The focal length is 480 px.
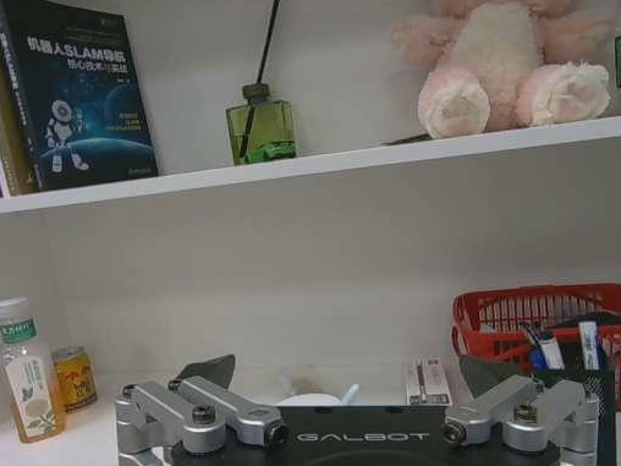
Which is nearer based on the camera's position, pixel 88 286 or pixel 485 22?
pixel 485 22

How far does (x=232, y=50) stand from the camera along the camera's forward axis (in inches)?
29.41

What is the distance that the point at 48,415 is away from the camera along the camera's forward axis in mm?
680

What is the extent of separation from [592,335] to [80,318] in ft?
2.730

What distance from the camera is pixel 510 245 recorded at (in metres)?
0.706

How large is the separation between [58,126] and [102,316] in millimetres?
373

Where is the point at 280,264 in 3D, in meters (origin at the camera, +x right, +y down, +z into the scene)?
(-0.048, 0.053, 0.791)

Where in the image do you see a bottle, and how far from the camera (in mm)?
(23,371), 663 mm

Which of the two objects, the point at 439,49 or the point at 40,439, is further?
the point at 40,439

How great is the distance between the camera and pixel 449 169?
0.707 m

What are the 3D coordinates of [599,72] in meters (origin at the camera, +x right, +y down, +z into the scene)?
(0.277, -0.153, 0.456)

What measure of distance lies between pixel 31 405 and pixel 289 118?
1.799 ft

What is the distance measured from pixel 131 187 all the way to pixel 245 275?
328mm

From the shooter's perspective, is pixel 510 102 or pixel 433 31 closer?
pixel 510 102

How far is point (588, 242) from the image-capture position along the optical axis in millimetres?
682

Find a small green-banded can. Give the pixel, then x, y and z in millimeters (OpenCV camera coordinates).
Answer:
[75,377], at (-368, 227, 751)

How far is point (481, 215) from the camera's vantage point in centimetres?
70.8

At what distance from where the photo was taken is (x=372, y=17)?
2.282 feet

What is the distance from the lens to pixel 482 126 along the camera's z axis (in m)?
0.508
